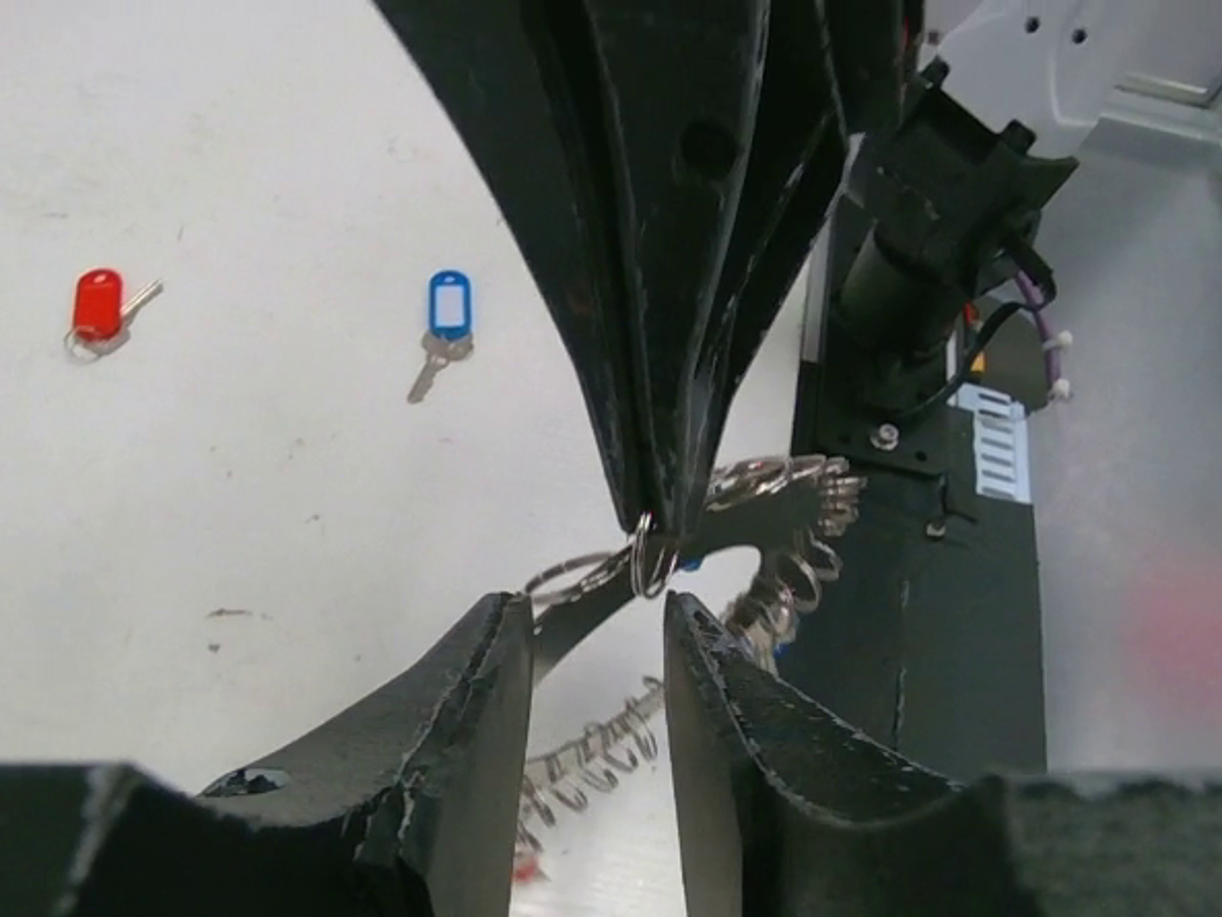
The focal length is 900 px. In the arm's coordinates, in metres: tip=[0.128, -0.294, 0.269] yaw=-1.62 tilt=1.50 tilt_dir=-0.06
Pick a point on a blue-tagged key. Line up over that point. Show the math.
Blue-tagged key: pixel (448, 287)
Where the gripper would land: (519, 909)
Gap right in the picture ≈ -0.057 m
Gap up in the picture ≈ 0.300 m
Picture right, in the arm's axes = (cos(yaw), sin(yaw)) = (cos(-1.62), sin(-1.62)) = (-0.049, -0.999)
Picture up, in the arm's axes = (-sin(yaw), cos(yaw)) = (0.999, -0.049)
Move = gap right · picture right + gap up · picture up = -0.057 · (-0.049, -0.999) + 0.300 · (0.999, -0.049) = (0.302, 0.042) m
New position = tip + move = (0.128, -0.294) + (0.302, 0.042) = (0.430, -0.252) m
Distance to move = √(0.302² + 0.042²) = 0.305 m
Lined up before the move (within 0.02 m)? 0.305 ≥ 0.02, so no
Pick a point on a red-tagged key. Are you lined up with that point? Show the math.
Red-tagged key: pixel (97, 320)
Where the gripper would land: (519, 909)
Gap right in the picture ≈ -0.225 m
Gap up in the picture ≈ 0.256 m
Picture right, in the arm's axes = (cos(yaw), sin(yaw)) = (cos(-1.62), sin(-1.62)) = (-0.049, -0.999)
Picture up, in the arm's axes = (-sin(yaw), cos(yaw)) = (0.999, -0.049)
Move = gap right · picture right + gap up · picture up = -0.225 · (-0.049, -0.999) + 0.256 · (0.999, -0.049) = (0.267, 0.212) m
New position = tip + move = (0.128, -0.294) + (0.267, 0.212) = (0.395, -0.082) m
Distance to move = √(0.267² + 0.212²) = 0.341 m
Lined up (within 0.02 m)? 0.341 ≥ 0.02, so no
